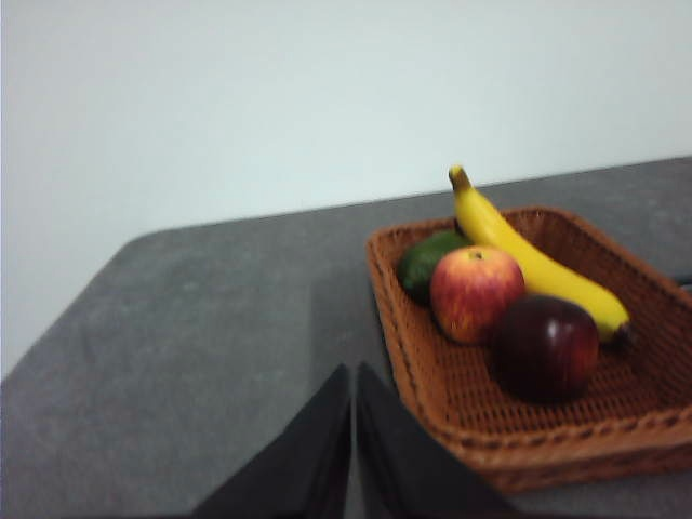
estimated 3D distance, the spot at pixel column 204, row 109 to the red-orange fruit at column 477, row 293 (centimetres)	49.3
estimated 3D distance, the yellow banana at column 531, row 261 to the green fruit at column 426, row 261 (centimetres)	8.3
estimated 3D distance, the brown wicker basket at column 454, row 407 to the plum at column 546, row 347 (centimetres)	7.1
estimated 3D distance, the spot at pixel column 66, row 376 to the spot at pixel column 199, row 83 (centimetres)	41.2
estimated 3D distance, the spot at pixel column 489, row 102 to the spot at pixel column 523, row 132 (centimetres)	7.4
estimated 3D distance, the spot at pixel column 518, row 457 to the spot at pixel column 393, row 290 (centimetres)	17.4
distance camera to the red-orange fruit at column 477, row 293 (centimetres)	34.1
